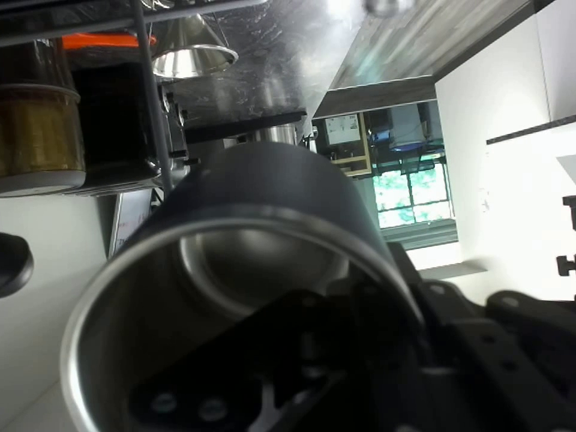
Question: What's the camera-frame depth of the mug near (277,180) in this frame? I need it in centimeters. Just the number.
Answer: 12.7

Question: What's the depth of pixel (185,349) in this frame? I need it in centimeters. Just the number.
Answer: 17.8

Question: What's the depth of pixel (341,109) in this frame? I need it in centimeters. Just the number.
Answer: 534.1

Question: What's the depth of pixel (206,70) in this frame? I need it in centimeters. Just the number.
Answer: 56.9

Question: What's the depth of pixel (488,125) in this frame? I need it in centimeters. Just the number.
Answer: 397.9

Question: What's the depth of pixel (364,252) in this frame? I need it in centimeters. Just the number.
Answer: 10.9

